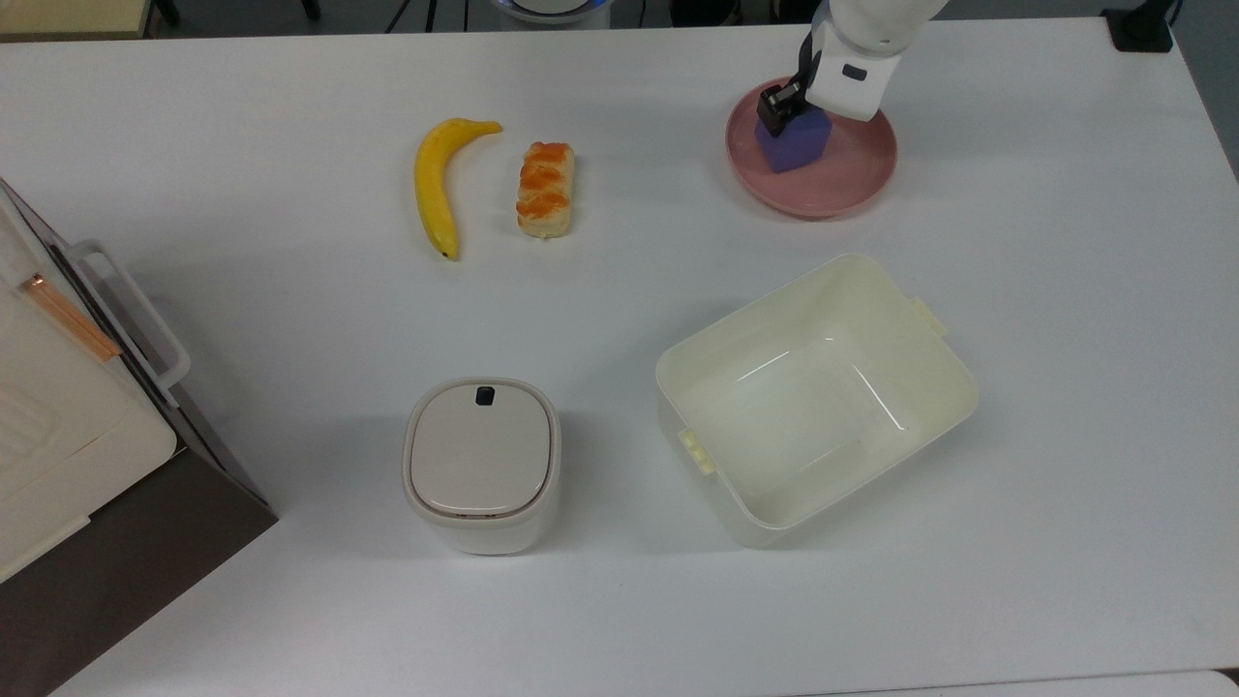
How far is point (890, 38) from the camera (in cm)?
73.7
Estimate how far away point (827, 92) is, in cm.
76.5
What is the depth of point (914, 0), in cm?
67.8
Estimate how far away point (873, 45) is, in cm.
74.6
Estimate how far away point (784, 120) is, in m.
0.93
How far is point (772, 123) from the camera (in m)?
0.91
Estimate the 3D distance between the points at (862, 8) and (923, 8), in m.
0.05
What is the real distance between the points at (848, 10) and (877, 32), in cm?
3.1
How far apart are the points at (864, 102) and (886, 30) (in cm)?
6.4
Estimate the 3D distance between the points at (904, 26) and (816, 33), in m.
0.09
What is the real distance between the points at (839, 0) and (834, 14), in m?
0.01
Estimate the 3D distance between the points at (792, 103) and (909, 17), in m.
0.22
